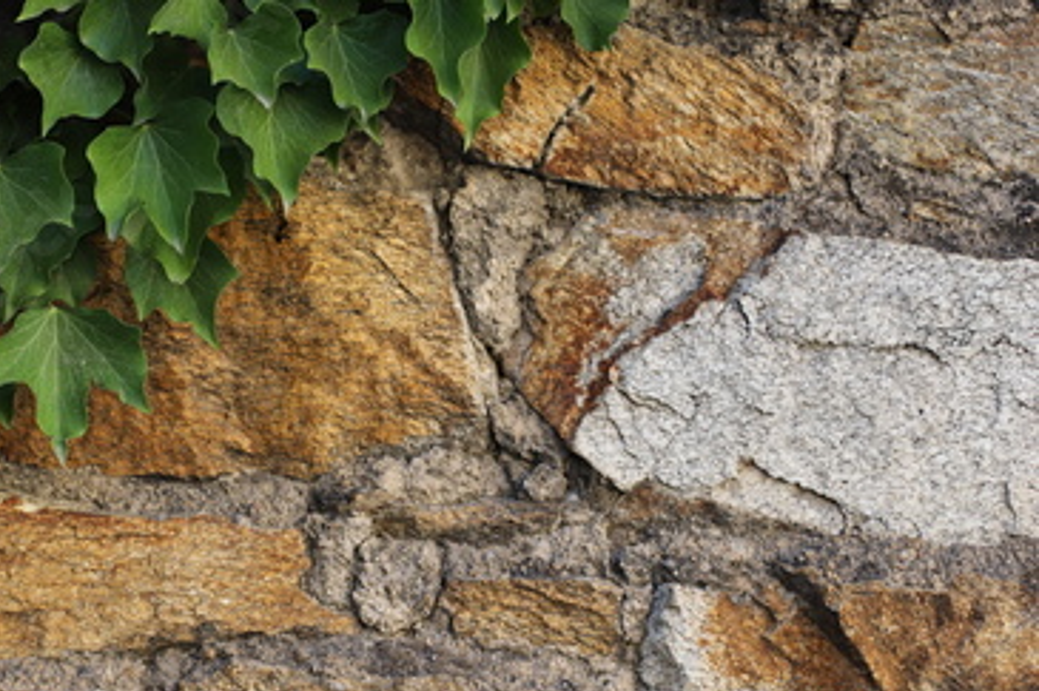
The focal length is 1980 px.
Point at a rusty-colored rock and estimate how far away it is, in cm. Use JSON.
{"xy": [647, 120], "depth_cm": 97.8}
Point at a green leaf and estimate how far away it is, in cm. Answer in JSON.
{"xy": [69, 365], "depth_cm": 95.6}
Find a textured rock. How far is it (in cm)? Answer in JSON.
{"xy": [9, 584], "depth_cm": 102.6}
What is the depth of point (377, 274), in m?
0.99
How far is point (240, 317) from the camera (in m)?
1.00
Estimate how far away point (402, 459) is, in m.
1.01
